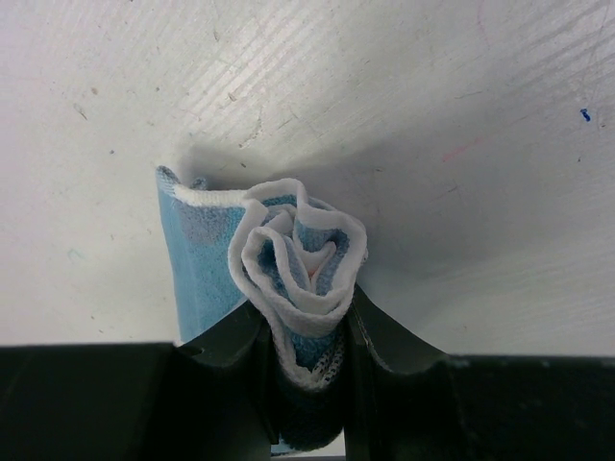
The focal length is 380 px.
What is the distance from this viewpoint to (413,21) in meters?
0.102

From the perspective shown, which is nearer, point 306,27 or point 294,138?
point 306,27

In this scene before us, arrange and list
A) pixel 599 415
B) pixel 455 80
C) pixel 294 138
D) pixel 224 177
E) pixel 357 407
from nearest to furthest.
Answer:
pixel 599 415, pixel 357 407, pixel 455 80, pixel 294 138, pixel 224 177

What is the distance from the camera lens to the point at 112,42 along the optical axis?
0.445ft

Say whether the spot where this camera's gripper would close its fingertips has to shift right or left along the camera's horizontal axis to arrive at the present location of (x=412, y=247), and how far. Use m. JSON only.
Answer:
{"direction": "right", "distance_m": 0.039}

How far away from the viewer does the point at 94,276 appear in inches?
9.39

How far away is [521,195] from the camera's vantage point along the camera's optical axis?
121 millimetres

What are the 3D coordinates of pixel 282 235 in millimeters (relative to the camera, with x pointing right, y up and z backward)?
(-10, 0, -118)

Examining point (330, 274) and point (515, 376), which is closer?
point (515, 376)

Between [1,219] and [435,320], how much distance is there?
0.864 ft

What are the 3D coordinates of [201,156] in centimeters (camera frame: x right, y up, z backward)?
(-4.6, 3.3, -15.4)

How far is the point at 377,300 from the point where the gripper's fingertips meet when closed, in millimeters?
38

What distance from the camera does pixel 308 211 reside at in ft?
0.405

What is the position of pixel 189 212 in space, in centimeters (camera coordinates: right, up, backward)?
(-4.9, 0.9, -14.8)

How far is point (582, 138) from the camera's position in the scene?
106 millimetres

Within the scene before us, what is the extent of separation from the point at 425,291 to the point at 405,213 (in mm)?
39

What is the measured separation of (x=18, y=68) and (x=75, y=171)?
0.156 feet

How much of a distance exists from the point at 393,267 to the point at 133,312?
184mm

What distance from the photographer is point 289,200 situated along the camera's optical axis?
13.8cm

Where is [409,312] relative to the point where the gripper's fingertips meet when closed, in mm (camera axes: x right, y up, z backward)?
(44, -16, -19)

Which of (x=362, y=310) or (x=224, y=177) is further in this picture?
(x=224, y=177)

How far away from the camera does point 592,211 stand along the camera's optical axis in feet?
0.384

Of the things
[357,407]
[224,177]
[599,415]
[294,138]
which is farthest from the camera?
[224,177]

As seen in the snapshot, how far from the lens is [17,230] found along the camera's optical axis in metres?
0.236

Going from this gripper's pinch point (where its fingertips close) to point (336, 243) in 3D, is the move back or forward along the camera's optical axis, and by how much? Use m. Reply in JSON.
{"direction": "back", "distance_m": 0.024}

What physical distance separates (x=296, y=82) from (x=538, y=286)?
0.114 meters

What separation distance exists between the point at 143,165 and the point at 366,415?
145mm
